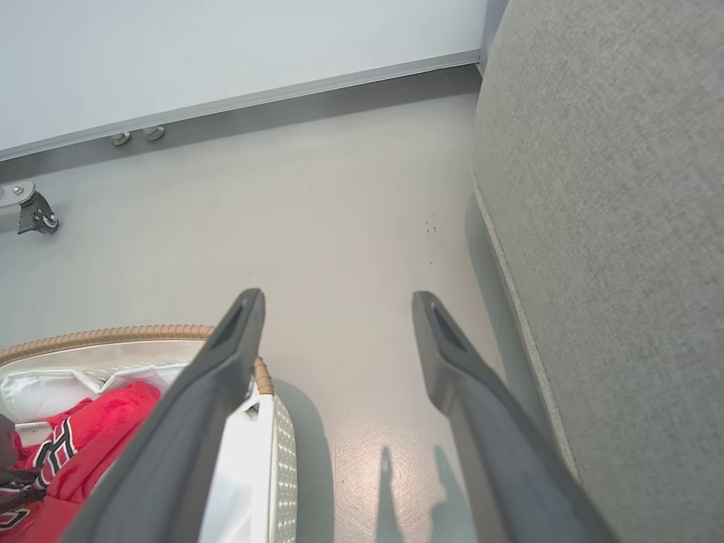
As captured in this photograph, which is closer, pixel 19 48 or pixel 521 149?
pixel 521 149

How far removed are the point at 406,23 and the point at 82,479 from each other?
0.618 m

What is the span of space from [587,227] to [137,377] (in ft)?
1.177

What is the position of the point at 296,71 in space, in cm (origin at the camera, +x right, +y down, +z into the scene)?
(-9.7, -29.5, 53.5)

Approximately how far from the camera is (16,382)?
29.0 centimetres

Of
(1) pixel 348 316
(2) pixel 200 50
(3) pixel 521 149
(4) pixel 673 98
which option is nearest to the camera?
(4) pixel 673 98

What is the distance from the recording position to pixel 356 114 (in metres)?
0.623

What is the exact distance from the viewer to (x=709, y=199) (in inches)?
5.28

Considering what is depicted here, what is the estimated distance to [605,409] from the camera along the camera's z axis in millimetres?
190

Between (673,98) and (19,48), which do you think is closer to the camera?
(673,98)

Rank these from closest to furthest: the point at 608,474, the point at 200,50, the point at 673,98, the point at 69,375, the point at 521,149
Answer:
the point at 673,98, the point at 608,474, the point at 521,149, the point at 69,375, the point at 200,50

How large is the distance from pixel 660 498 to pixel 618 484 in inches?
1.24

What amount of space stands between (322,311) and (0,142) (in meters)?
0.642

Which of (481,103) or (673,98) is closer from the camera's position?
(673,98)

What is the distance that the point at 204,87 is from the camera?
53.5 centimetres

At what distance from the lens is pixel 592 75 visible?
0.603 ft

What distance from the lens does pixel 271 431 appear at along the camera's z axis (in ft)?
0.739

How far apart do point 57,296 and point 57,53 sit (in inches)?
13.50

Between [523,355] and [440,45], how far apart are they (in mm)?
432

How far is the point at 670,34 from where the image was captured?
0.495 feet

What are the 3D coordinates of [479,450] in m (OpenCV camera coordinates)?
(0.021, 0.032, 0.068)

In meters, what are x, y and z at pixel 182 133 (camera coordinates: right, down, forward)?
(-0.331, -0.255, 0.652)

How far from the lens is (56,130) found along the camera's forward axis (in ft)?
1.820
